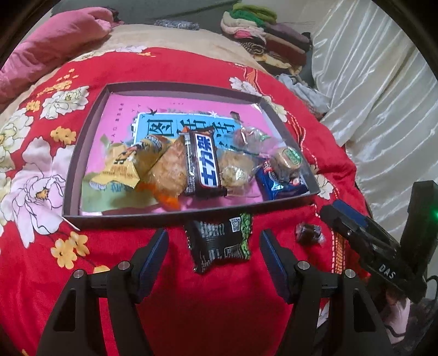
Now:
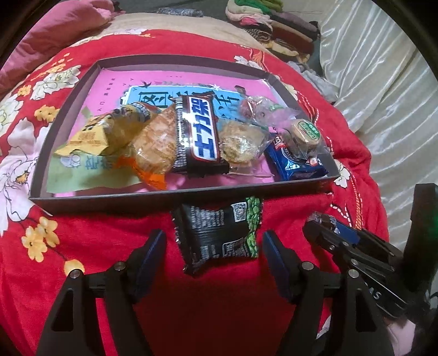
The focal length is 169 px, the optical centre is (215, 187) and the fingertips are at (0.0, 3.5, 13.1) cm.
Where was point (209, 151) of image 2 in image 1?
[212, 180]
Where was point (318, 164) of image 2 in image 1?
[300, 183]
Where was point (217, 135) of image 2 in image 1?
[217, 166]
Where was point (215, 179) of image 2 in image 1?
[216, 200]
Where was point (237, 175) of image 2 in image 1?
[233, 197]
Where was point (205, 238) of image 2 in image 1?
[211, 244]
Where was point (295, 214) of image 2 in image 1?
[281, 224]
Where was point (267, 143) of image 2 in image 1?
[257, 168]
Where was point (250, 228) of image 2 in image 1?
[243, 237]
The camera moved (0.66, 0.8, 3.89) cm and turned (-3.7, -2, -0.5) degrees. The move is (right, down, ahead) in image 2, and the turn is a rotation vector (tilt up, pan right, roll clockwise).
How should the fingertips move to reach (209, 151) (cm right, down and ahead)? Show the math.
Same point in image 1: (212, 180)
Lens distortion: small
Without the rotation = (212, 180) rotated by (3.7, 2, 0.5) degrees = (218, 169)
Shift in y = 169 - 151 = 18 px
Pixels from centre = 169 - 187 = -18 px
Depth = (focal length × move down - pixels from centre × move ahead) / shift = (169 × 0.8 - (-18) × 3.89) / 18 = (135.2 - (-70.02)) / 18 = 205.22 / 18 = 11.4 cm
Right of the camera = (x - centre x) × depth / focal length = (209 - 215) × 11.4 / 169 = -0.4 cm
Down from the camera = (y - centre y) × depth / focal length = (151 - 187) × 11.4 / 169 = -2.4 cm
Offset = (right, down, depth) - fingertips = (-0.4, -2.4, 11.4) - (0.0, 3.5, 13.1) = (-0.4, -5.9, -1.7) cm
Between the fingers? no
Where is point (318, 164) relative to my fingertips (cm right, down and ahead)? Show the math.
Same point in image 1: (300, 183)
Lens distortion: too large to triangulate
Estimated depth ≈ 15.5 cm
Right of the camera ≈ 11.0 cm
Down from the camera ≈ -2.5 cm
Offset = (right, down, depth) - fingertips = (11.0, -2.5, 15.5) - (0.0, 3.5, 13.1) = (11.0, -6.0, 2.4) cm
Between the fingers? no
